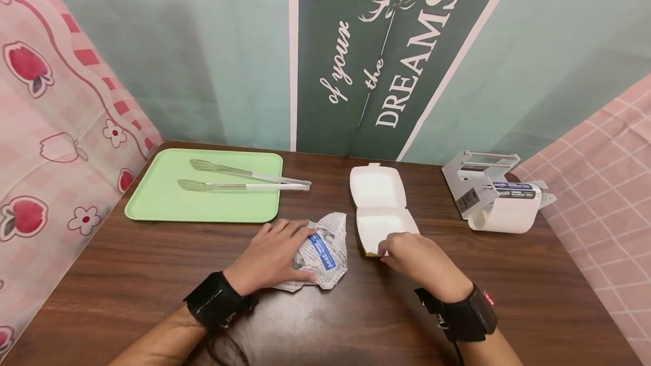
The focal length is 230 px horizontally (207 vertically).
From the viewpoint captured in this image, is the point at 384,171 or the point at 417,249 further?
the point at 384,171

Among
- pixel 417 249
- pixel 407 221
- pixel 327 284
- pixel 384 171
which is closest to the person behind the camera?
pixel 417 249

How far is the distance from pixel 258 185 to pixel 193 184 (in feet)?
0.449

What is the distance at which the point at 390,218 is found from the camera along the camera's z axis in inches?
19.74

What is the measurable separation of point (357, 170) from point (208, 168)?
13.92 inches

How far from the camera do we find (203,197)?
496mm

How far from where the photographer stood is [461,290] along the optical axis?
303 mm

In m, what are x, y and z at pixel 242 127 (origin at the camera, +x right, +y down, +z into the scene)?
(-0.195, -0.155, 0.588)

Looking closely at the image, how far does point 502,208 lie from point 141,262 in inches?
27.97

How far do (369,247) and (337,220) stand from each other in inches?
3.34

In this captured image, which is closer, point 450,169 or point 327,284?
point 327,284

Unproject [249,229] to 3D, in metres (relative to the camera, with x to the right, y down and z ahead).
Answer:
(-0.146, 0.106, 0.480)

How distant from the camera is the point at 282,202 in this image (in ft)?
1.785

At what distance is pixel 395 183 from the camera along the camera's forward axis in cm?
56.1

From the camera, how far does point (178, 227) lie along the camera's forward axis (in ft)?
1.547

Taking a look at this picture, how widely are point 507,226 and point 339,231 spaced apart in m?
0.363

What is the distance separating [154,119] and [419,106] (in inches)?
24.55

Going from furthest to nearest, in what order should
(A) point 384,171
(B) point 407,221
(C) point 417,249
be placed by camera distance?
1. (A) point 384,171
2. (B) point 407,221
3. (C) point 417,249

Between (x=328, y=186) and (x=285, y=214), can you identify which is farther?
(x=328, y=186)

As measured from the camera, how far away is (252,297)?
0.375m

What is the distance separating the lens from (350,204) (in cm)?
54.6

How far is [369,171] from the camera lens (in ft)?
1.867

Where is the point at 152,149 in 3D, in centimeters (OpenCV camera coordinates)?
(-43.7, -9.8, 60.9)
